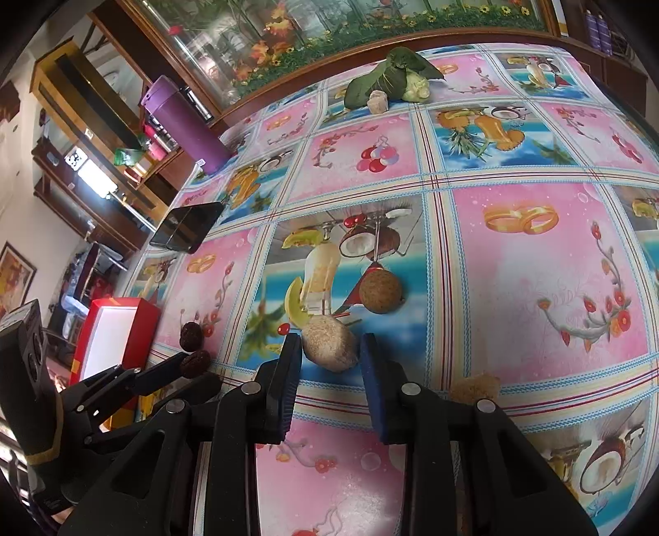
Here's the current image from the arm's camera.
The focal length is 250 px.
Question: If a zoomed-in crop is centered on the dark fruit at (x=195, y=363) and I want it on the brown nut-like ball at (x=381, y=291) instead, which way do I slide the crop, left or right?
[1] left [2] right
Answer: [2] right

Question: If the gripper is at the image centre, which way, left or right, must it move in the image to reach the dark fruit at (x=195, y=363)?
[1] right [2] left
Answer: [2] left

